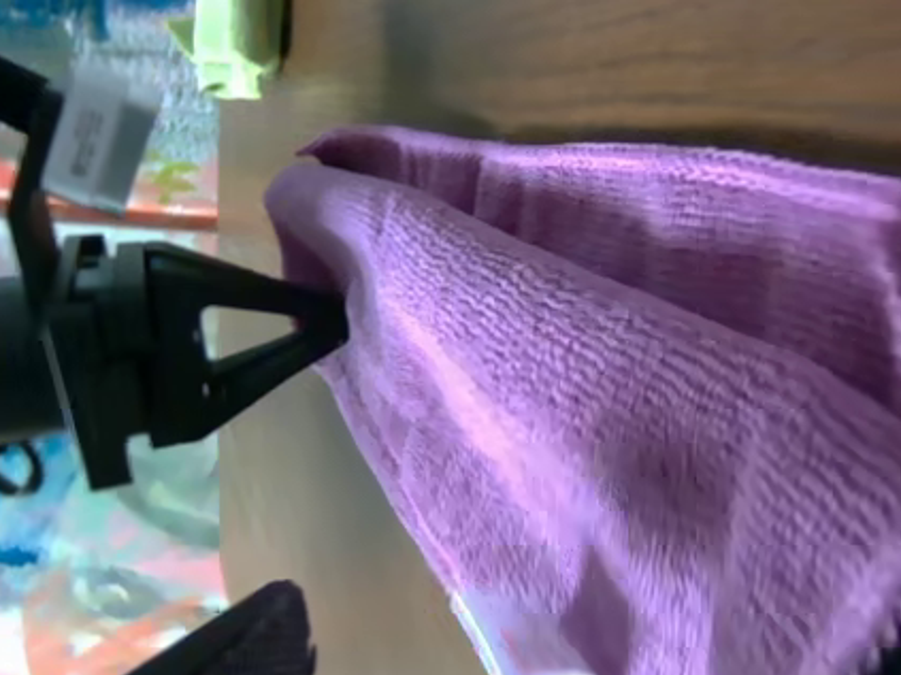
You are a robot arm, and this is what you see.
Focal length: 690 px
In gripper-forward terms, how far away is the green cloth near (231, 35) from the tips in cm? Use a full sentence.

Ignoring sideways offset, the green cloth is ahead of the fingertips along the gripper's pointing direction by 38.4cm.

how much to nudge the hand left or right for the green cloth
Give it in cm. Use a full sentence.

The left/right gap between the gripper fingers and the green cloth measures 19.5cm to the left.

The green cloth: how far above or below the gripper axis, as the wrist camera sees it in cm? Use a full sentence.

From the hand camera's perspective, the green cloth is offset from the gripper centerline by 8.9cm up.

